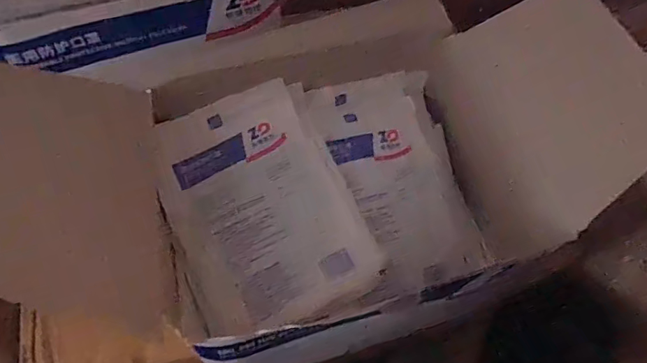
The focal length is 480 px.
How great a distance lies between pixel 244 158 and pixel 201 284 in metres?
0.10

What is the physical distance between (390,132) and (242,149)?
0.13 m

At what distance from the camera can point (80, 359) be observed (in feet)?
1.44

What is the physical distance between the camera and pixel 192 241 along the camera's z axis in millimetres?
370

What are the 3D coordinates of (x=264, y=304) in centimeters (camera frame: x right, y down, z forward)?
(-4.3, 9.0, 35.2)

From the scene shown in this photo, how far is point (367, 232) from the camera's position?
0.38 m

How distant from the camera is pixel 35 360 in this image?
0.42 m

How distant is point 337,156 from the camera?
0.40 meters

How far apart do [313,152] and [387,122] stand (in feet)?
0.27

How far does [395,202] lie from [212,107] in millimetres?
171

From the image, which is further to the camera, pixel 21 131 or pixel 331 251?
pixel 21 131

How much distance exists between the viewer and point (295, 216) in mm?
376

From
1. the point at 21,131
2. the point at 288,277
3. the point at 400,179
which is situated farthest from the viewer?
the point at 21,131

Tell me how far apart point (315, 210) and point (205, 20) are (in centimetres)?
21.2

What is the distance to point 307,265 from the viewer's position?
0.36m

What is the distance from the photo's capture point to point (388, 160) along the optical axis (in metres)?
0.42

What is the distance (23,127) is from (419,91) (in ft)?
1.25

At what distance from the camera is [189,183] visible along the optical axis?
0.39 m

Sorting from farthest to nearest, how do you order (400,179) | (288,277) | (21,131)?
(21,131), (400,179), (288,277)

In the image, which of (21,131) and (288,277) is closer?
(288,277)

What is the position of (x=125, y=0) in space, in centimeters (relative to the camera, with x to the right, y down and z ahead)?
(-16.3, -15.0, 39.7)

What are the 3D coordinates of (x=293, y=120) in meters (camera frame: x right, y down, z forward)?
(-0.025, -0.051, 0.402)

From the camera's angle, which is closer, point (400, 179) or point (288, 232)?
point (288, 232)
